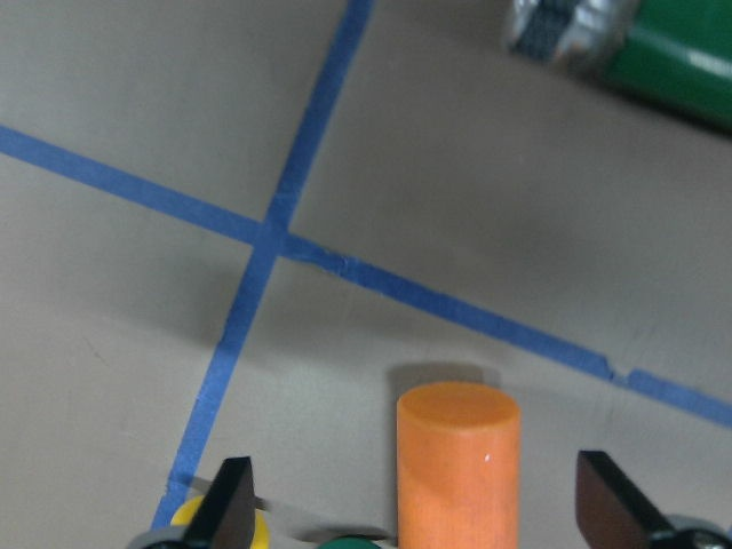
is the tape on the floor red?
No, it's blue.
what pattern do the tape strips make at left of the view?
A cross shape
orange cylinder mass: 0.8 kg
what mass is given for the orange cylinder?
0.8 kg
Check: the plain orange cylinder at x=458, y=459 nearer than 300 millimetres to camera? Return JSON.
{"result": true}
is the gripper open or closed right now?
The gripper is open.
